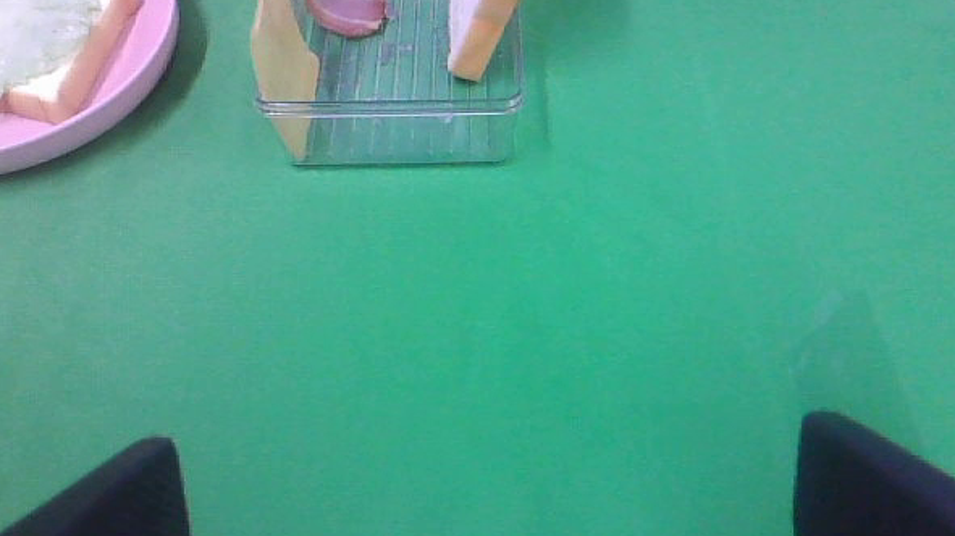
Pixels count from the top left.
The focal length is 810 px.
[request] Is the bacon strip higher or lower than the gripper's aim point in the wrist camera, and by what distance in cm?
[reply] up: 4.5
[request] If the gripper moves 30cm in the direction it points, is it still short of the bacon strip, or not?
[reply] yes
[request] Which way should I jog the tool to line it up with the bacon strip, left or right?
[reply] left
